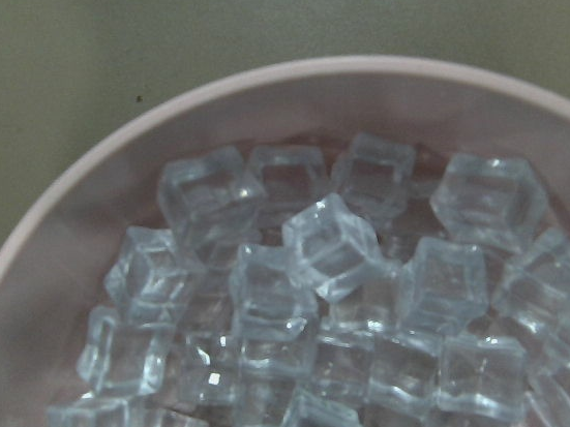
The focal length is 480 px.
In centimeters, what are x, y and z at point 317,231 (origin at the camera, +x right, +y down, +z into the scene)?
(1.0, 0.5, 14.6)

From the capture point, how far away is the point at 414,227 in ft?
0.480

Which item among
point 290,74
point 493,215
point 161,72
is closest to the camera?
point 290,74

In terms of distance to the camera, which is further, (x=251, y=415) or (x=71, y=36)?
(x=71, y=36)

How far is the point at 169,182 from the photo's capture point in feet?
0.427

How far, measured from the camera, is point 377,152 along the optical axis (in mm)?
135

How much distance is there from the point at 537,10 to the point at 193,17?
0.453 ft

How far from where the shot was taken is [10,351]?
12.5 cm

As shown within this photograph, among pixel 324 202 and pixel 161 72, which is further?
pixel 161 72

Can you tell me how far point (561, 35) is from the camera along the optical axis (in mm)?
188

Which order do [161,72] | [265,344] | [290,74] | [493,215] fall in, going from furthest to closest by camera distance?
[161,72], [265,344], [493,215], [290,74]

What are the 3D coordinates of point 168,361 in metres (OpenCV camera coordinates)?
(-0.039, 0.050, 0.161)

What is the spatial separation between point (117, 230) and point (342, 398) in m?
0.093

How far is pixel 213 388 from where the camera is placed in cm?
16.1

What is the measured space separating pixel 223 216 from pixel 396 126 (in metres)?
0.056

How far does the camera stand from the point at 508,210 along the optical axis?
132 millimetres

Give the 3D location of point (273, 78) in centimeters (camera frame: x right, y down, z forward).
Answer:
(-0.2, -2.9, 10.1)

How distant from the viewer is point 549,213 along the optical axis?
0.424 feet

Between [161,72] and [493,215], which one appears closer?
[493,215]

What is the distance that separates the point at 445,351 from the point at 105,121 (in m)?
0.162

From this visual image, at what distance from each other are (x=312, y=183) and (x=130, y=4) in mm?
121

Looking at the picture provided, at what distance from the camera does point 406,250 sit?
149 mm

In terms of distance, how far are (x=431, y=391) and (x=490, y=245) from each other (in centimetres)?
5.4
